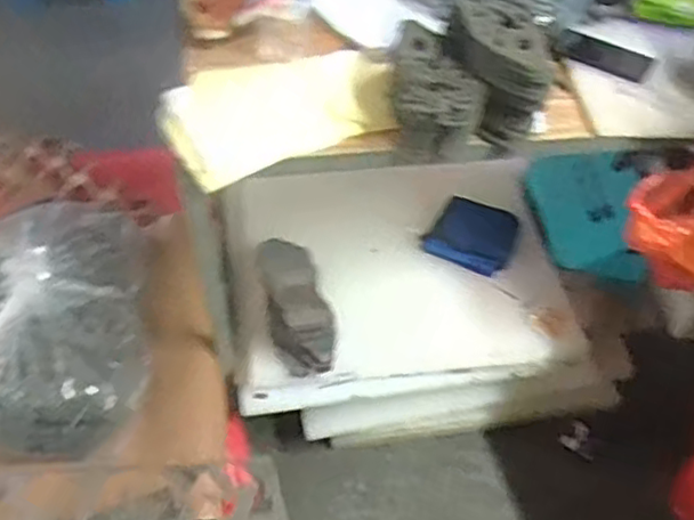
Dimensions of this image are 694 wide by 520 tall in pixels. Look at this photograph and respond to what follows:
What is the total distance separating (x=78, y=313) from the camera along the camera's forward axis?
1212 millimetres

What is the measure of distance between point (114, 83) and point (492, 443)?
1.298 m

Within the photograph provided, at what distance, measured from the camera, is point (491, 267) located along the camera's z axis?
1.406 meters

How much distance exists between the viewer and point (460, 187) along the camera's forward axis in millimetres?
1469

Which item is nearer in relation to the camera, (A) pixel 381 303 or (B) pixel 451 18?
(B) pixel 451 18

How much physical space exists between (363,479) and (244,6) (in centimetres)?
87.5

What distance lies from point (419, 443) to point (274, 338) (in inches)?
16.72

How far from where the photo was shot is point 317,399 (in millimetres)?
1251

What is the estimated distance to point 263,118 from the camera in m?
0.991

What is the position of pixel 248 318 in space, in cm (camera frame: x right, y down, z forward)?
(-16.1, 9.6, 125.2)

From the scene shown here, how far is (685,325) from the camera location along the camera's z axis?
1.358 meters

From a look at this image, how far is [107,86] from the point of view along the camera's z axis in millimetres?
1963

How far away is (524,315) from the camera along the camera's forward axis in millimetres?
1326

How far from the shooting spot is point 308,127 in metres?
1.003

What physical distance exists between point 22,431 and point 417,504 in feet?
2.239

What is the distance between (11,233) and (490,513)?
951 mm

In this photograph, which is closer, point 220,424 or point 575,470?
point 220,424

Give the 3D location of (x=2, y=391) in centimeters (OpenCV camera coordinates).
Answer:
(-48.4, 18.5, 110.6)

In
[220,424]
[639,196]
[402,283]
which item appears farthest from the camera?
[402,283]

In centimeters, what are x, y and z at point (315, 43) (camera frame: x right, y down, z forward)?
(-4.7, -32.8, 112.4)

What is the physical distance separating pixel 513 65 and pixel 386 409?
26.96 inches

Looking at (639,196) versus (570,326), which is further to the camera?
(570,326)

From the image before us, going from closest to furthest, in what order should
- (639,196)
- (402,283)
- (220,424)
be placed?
(639,196), (220,424), (402,283)
